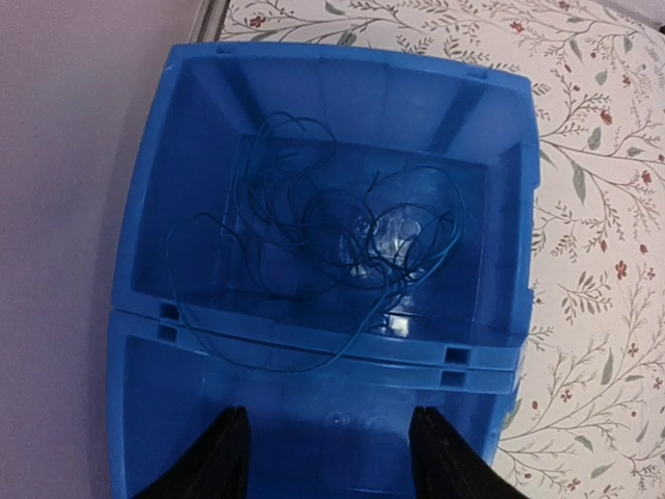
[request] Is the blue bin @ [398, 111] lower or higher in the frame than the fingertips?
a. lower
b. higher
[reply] b
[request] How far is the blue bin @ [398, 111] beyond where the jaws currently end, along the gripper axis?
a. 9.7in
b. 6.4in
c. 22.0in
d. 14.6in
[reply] b
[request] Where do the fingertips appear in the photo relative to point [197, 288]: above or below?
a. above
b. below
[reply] b
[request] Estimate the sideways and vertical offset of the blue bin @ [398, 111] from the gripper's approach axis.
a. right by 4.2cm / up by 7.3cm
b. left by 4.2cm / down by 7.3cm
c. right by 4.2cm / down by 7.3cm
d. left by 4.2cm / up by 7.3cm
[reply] a
